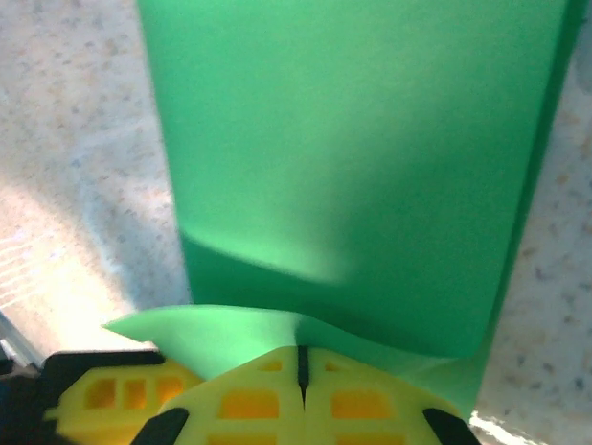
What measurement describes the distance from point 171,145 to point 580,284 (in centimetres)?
10.4

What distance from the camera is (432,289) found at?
74 millimetres

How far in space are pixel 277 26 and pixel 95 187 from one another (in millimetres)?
120

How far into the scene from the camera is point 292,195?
8.9 cm

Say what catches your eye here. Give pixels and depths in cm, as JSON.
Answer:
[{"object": "sheet", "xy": [355, 138], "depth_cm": 7.3}]

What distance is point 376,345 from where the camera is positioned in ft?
0.286

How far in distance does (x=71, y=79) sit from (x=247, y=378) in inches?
5.07

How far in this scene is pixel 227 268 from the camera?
0.386 feet

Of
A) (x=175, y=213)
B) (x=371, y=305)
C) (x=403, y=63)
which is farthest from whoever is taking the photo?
(x=175, y=213)

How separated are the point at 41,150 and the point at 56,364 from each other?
0.111 m

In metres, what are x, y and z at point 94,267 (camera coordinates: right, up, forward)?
(-0.107, -0.024, 0.199)

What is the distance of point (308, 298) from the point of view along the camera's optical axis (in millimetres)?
99

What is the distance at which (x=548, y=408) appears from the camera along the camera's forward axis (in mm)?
67

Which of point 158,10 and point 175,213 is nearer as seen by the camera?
point 158,10

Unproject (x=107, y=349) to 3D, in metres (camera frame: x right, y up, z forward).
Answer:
(-0.122, -0.083, 0.242)

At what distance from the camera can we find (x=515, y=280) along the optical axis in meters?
0.063

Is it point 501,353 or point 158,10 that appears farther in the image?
point 158,10

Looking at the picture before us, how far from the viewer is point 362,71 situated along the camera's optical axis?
2.65 inches
